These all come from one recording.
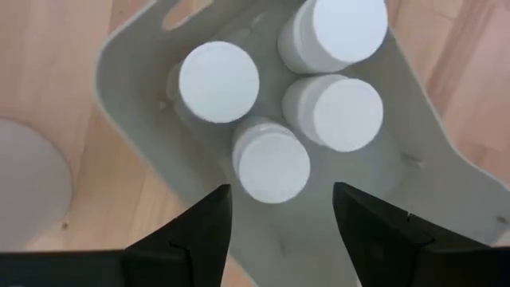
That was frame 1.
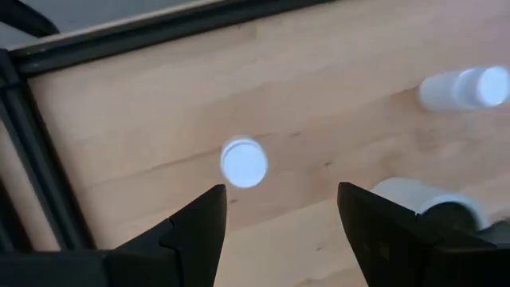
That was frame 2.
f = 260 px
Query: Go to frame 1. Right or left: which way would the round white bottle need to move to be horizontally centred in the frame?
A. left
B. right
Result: A.
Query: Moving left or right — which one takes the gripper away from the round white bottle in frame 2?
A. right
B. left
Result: B.
